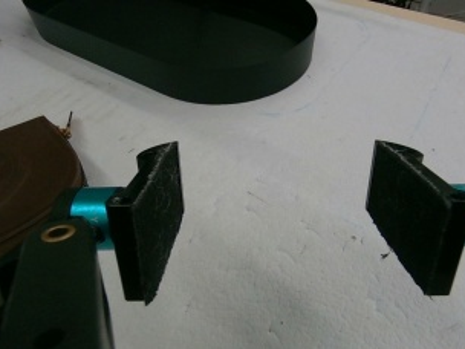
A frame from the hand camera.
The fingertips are 5.8 centimeters off the table.
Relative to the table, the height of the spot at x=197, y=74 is 2.4 centimeters.
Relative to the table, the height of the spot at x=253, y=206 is 0.0 centimeters.
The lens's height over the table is 14.9 centimeters.
